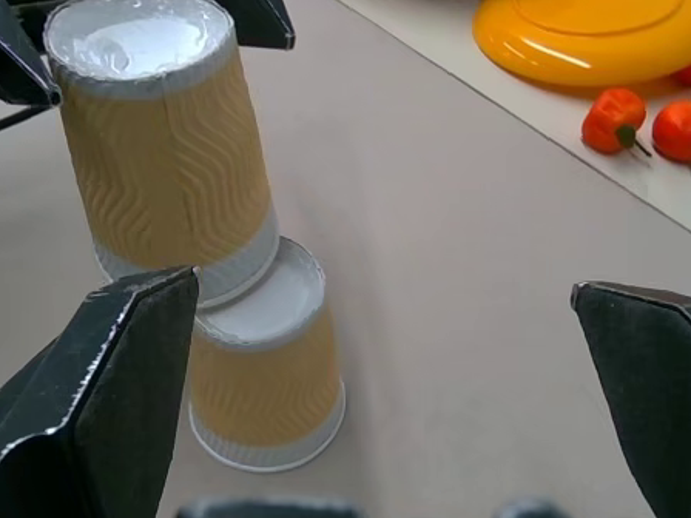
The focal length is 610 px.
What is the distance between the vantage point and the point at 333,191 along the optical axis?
15.01 inches

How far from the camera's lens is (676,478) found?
0.250 feet

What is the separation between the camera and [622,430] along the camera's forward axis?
90 millimetres

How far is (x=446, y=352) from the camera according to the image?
30.5 centimetres

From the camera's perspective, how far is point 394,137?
420 mm

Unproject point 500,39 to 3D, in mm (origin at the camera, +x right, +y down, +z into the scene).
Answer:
(122, -174, 480)

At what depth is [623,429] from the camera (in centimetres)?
9.0

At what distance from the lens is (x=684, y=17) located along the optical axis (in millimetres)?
453

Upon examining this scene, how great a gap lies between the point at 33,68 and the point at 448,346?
0.739 feet

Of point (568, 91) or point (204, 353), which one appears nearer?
point (204, 353)

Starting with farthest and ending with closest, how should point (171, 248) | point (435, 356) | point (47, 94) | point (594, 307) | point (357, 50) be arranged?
point (357, 50), point (435, 356), point (171, 248), point (47, 94), point (594, 307)

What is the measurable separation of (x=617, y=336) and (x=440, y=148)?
33.8cm

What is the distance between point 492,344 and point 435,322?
3.1 centimetres

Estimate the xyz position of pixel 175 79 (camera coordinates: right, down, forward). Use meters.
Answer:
(-0.044, -0.047, 0.159)

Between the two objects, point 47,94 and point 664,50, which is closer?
point 47,94

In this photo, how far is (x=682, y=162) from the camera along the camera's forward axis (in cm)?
41.2

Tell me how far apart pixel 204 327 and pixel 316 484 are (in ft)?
0.30

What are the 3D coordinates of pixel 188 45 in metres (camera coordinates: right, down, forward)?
(-0.043, -0.059, 0.167)

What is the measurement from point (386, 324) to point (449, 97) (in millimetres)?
217

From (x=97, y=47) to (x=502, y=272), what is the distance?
24.5cm

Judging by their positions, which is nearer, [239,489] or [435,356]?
[239,489]

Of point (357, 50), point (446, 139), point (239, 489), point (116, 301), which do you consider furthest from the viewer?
point (357, 50)

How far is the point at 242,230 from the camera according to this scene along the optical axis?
0.20m
